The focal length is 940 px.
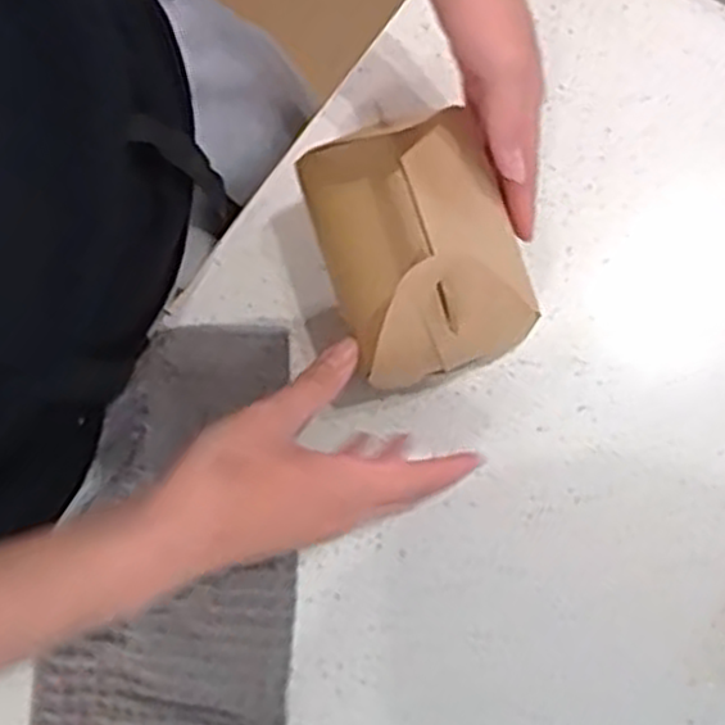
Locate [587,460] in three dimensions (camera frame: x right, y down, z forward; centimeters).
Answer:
(14.3, 6.0, 58.8)

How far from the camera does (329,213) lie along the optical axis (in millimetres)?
521

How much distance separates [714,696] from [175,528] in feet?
1.126

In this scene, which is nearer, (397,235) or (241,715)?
(397,235)

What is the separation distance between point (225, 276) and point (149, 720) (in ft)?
0.861

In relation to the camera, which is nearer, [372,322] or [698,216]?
[372,322]

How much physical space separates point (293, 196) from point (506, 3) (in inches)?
9.03

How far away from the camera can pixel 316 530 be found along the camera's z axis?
48.8cm

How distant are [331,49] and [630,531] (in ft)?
2.492

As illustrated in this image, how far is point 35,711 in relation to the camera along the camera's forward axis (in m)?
0.604

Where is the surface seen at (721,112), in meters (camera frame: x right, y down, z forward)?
(0.244, -0.170, 0.597)

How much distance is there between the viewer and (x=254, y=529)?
474 millimetres

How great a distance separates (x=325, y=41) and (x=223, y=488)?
0.799 metres

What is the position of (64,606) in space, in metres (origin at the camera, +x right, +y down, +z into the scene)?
(-0.126, 0.102, 0.444)

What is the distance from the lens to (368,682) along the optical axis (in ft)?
1.950

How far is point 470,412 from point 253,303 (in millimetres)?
155

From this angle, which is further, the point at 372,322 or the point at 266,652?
the point at 266,652

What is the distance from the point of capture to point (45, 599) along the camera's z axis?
1.445 ft

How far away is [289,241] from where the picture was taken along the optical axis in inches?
24.40

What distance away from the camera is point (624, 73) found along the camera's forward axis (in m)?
0.606

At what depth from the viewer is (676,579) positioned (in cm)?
57.9
